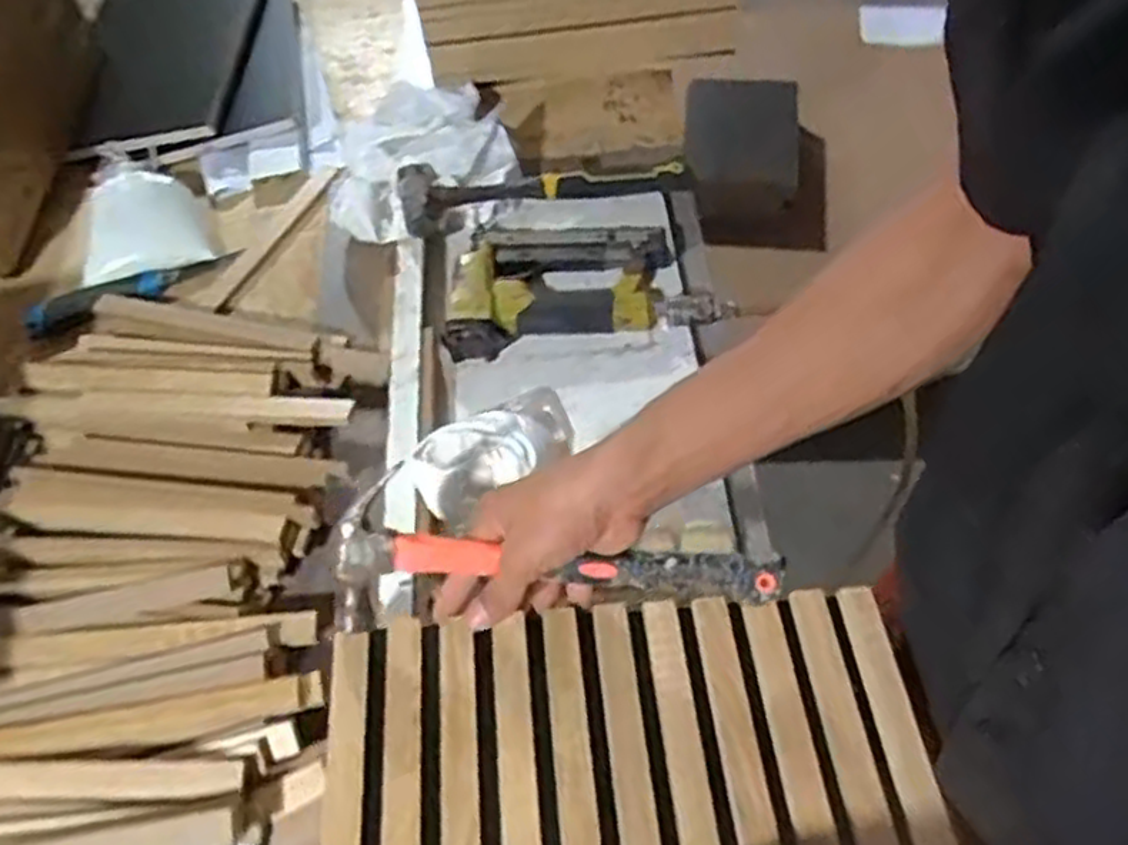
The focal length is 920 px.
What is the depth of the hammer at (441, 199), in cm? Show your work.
Edges: (396, 190), (693, 184)
True size across the line of sight ≈ 27.8 cm
Size in pixels = √((693 - 396)² + (190 - 184)²) = 297 px
Depth = focal length × true size / size in pixels = 920 × 27.8 / 297 = 86.1 cm
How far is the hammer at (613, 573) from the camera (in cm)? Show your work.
Edges: (339, 584), (784, 559)
True size across the line of sight ≈ 26.4 cm
Size in pixels = √((784 - 339)² + (584 - 559)²) = 446 px
Depth = focal length × true size / size in pixels = 920 × 26.4 / 446 = 54.5 cm
